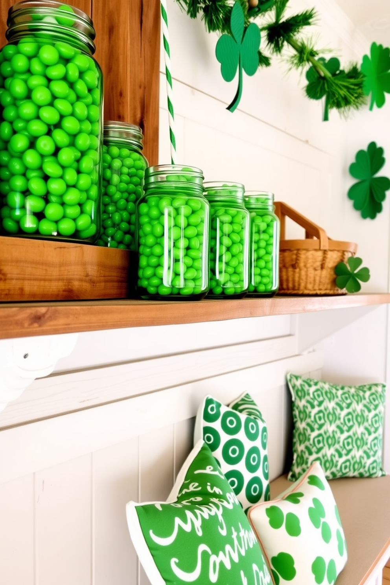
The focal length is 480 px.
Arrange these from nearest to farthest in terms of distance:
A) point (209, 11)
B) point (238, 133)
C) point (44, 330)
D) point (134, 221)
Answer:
point (44, 330), point (134, 221), point (209, 11), point (238, 133)

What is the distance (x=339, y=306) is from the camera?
118cm

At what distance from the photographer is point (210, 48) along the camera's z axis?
4.10 feet

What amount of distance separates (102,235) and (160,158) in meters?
0.44

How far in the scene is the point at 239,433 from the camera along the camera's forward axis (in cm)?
121

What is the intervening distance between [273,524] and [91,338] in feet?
1.85

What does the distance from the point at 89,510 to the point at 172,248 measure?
1.97 feet

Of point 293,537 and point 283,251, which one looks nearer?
point 293,537

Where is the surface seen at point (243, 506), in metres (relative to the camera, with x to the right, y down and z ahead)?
(0.12, 0.54, 1.19)

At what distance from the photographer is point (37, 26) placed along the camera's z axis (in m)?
0.57

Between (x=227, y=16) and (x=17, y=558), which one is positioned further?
(x=227, y=16)

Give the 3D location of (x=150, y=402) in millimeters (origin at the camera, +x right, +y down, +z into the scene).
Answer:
(-101, 249, 1077)

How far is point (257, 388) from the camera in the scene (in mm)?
1485

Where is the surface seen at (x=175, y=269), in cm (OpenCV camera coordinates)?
(-3, -3, 68)

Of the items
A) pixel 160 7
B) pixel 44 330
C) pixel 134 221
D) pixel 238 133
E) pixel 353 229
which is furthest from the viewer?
pixel 353 229

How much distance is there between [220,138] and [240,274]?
2.05 ft

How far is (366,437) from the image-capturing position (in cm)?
163

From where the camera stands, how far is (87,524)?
0.95 metres

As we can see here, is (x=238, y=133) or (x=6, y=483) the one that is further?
(x=238, y=133)

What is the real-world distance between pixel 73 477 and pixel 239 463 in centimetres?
46

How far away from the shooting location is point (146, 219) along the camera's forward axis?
2.27 ft

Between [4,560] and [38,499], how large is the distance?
4.1 inches

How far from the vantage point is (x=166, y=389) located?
3.69 ft
